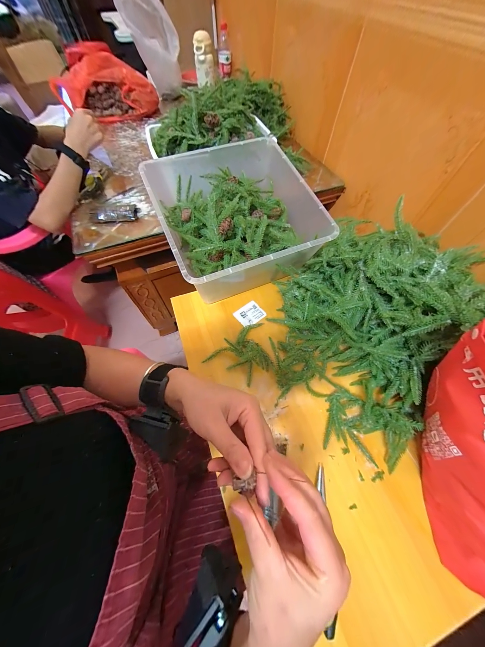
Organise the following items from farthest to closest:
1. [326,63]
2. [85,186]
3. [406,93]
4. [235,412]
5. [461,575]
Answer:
[326,63] → [85,186] → [406,93] → [461,575] → [235,412]

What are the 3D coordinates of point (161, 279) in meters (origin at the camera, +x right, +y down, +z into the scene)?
(-0.271, -0.148, 0.710)

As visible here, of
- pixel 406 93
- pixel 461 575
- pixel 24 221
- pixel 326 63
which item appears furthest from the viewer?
pixel 326 63

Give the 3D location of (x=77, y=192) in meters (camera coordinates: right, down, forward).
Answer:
(-0.499, -0.396, 0.639)

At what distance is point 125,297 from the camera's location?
115.5 cm

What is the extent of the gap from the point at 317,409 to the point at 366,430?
0.084 meters

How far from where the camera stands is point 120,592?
162 millimetres

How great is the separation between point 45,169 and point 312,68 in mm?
1457

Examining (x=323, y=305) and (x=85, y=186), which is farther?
(x=85, y=186)

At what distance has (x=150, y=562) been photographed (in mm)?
197

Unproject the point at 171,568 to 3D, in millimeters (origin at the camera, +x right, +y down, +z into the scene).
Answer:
(-103, 355, 307)

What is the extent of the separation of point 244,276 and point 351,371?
28.0cm

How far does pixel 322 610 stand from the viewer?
0.435 ft

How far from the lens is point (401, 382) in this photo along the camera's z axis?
0.336 m

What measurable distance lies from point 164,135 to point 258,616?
776 millimetres

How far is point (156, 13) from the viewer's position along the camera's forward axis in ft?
2.879

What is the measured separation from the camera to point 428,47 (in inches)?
16.49

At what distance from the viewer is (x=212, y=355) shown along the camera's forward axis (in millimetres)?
412

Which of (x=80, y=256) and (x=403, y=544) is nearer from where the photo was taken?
(x=403, y=544)

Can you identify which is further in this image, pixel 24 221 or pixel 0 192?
pixel 24 221

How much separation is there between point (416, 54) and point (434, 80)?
7.2 cm

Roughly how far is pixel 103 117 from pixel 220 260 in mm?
1038

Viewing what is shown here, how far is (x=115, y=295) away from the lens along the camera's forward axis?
113.9cm
